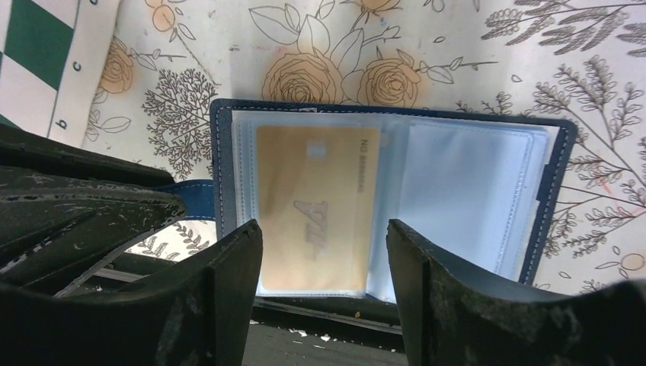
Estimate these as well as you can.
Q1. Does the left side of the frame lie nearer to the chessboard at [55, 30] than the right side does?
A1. yes

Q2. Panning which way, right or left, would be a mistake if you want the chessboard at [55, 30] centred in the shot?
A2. right

